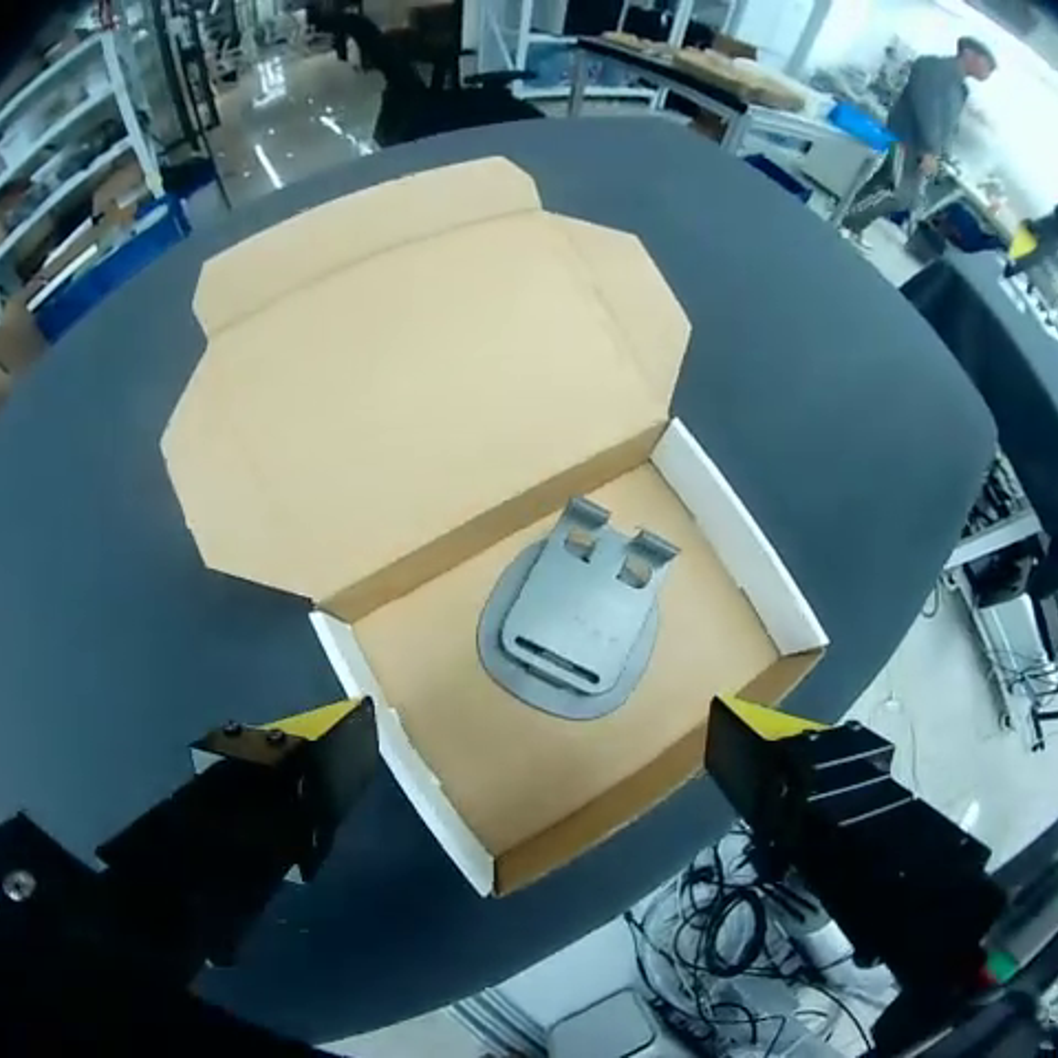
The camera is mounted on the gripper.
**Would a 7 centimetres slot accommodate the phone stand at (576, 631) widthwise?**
No

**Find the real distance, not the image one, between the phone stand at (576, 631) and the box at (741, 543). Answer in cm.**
10.1 centimetres

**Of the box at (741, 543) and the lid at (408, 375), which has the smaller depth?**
The lid

